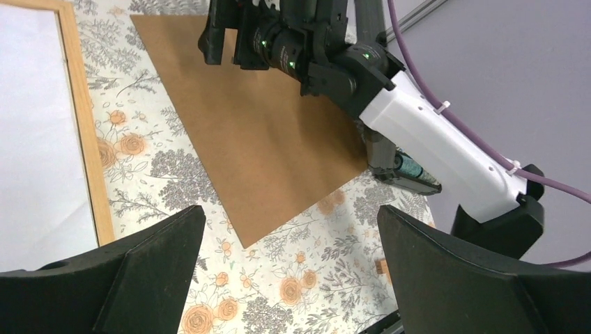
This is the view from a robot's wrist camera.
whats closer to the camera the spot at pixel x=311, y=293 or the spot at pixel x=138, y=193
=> The spot at pixel x=138, y=193.
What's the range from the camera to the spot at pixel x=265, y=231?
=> Around 0.465 m.
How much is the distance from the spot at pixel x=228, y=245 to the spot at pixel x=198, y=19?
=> Around 0.378 m.
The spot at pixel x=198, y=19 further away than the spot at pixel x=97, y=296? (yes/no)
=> Yes.
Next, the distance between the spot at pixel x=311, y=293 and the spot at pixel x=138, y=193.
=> Around 0.302 m.
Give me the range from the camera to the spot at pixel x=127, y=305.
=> Around 0.079 m.
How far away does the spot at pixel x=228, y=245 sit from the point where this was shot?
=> Around 0.423 m.
